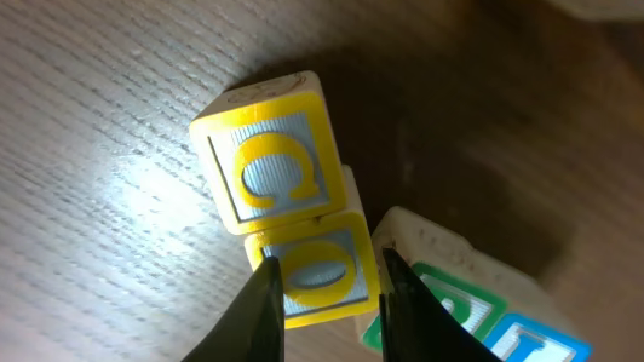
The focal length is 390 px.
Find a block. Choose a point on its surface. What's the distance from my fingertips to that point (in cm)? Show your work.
Where the fingertips would meet: pixel (319, 286), depth ≈ 9.5 cm
Block: pixel (260, 132), depth ≈ 8.5 cm
Ahead = object depth - fingertip depth = 8.5 - 9.5 = -1.0 cm
Right of the fingertips ≈ -1.3 cm
Down from the fingertips ≈ -3.7 cm
Total distance = sqrt(ahead^2 + right^2 + down^2) = sqrt((-1.0)^2 + (-1.3)^2 + (-3.7)^2) = 4.0 cm
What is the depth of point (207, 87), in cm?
11.4
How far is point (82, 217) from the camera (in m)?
0.124
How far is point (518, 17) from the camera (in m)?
0.111
